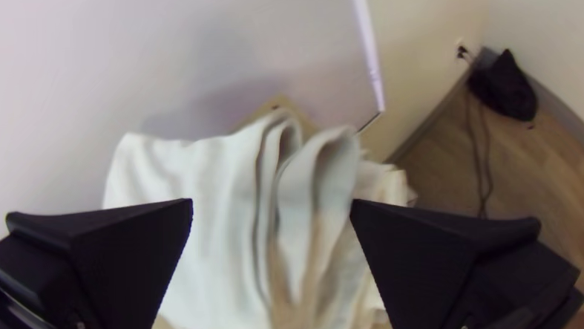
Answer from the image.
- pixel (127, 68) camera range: 12 inches
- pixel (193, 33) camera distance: 13 inches
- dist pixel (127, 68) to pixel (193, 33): 5 inches
